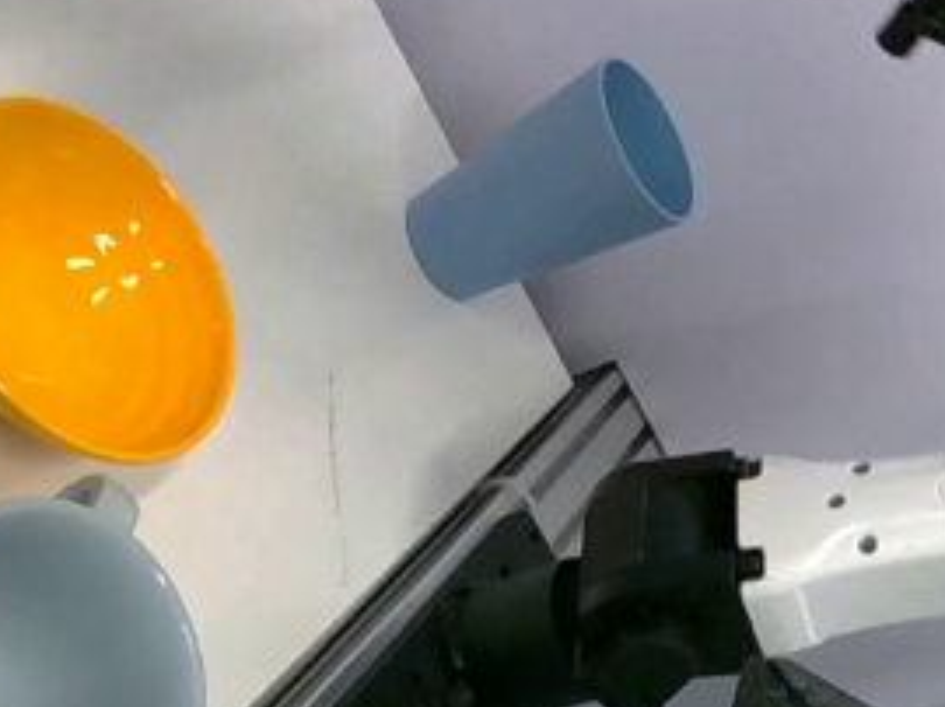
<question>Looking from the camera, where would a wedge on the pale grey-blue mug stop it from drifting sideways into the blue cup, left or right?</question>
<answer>right</answer>
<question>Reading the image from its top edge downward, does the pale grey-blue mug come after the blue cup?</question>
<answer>yes</answer>
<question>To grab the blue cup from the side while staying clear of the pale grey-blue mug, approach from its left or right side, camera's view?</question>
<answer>right</answer>
